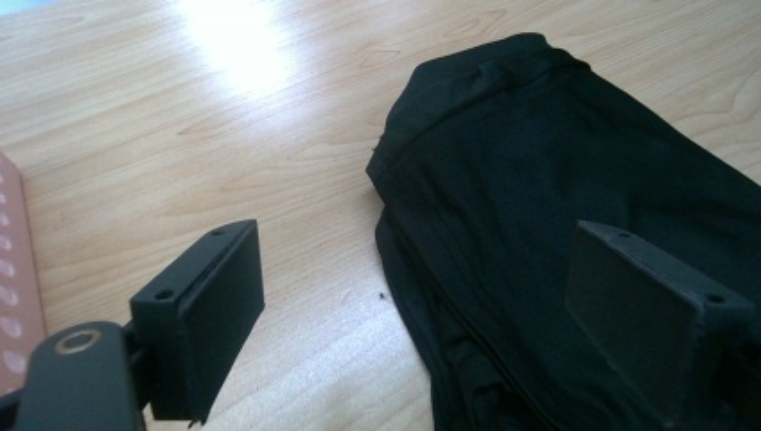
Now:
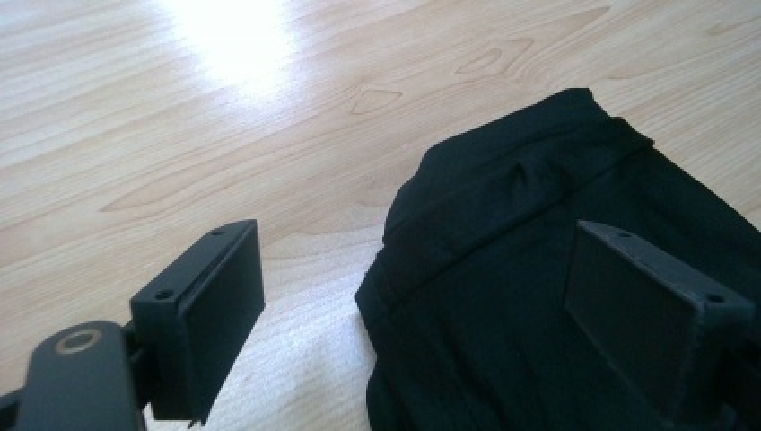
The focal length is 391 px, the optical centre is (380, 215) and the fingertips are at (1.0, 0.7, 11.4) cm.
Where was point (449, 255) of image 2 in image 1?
[428, 122]
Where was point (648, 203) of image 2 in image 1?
[576, 97]
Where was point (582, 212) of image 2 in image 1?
[523, 98]
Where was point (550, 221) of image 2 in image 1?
[499, 101]
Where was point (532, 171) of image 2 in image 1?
[485, 70]
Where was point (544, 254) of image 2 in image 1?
[495, 122]
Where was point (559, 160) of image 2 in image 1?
[506, 64]
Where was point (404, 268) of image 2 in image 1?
[398, 136]
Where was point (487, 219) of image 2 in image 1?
[454, 99]
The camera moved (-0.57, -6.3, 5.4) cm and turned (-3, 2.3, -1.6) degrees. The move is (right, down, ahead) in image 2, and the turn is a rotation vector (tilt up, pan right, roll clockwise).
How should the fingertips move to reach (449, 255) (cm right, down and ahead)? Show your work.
Match in image 1: (428, 122)
Lens distortion: small
Corrected for the turn = (428, 122) rotated by (3, -2.3, 1.6) degrees = (416, 102)
Disparity in y = 102 - 255 = -153 px
Pixels from centre = 102 - 215 = -113 px
Depth = (focal length × move down - pixels from centre × move ahead) / disparity = (391 × (-6.3) - (-113) × 5.4) / (-153) = (-2463.3 - (-610.2)) / (-153) = -1853.1 / (-153) = 12.1 cm
Right of the camera = (x - centre x) × depth / focal length = (449 - 380) × 12.1 / 391 = 2.1 cm
Down from the camera = (y - centre y) × depth / focal length = (255 - 215) × 12.1 / 391 = 1.2 cm
From the fingertips = (right, down, depth) - fingertips = (2.1, 1.2, 12.1) - (1.0, 0.7, 11.4) = (1.1, 0.5, 0.7) cm
Between the fingers? maybe
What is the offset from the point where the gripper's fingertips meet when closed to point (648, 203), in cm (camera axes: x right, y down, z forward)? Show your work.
Match in image 1: (576, 97)
Lens distortion: small
Corrected for the turn = (576, 97) rotated by (3, -2.3, 1.6) degrees = (563, 82)
Disparity in y = 82 - 203 = -121 px
Pixels from centre = 82 - 215 = -133 px
Depth = (focal length × move down - pixels from centre × move ahead) / disparity = (391 × (-6.3) - (-133) × 5.4) / (-121) = (-2463.3 - (-718.2)) / (-121) = -1745.1 / (-121) = 14.4 cm
Right of the camera = (x - centre x) × depth / focal length = (648 - 380) × 14.4 / 391 = 9.9 cm
Down from the camera = (y - centre y) × depth / focal length = (203 - 215) × 14.4 / 391 = -0.4 cm
From the fingertips = (right, down, depth) - fingertips = (9.9, -0.4, 14.4) - (1.0, 0.7, 11.4) = (8.9, -1.1, 3.0) cm
Between the fingers? no
